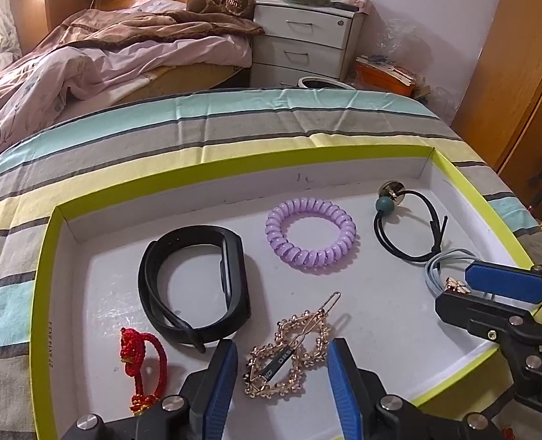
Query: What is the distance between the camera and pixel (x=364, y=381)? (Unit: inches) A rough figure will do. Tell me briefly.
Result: Maybe 3 inches.
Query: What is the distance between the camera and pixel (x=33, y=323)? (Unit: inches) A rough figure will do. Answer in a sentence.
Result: I'd estimate 4 inches.
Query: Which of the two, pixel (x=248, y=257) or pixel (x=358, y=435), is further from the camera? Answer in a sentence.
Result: Pixel (x=248, y=257) is farther.
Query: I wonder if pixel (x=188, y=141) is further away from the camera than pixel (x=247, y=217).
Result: Yes.
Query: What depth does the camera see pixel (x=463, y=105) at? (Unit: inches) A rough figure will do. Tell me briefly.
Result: Looks like 47 inches.
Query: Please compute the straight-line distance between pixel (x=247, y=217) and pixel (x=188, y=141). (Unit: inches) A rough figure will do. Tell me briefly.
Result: Around 4 inches, point to point.
